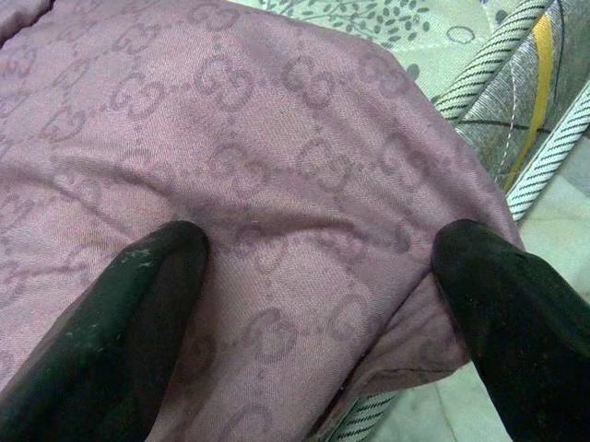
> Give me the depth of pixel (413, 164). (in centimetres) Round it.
10 centimetres
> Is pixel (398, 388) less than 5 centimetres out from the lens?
No
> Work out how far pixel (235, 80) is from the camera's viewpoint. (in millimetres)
101 millimetres
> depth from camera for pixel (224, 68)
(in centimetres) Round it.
10 centimetres
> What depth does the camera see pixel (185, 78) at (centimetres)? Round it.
10 centimetres
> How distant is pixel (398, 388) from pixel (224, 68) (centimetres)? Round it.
10 centimetres
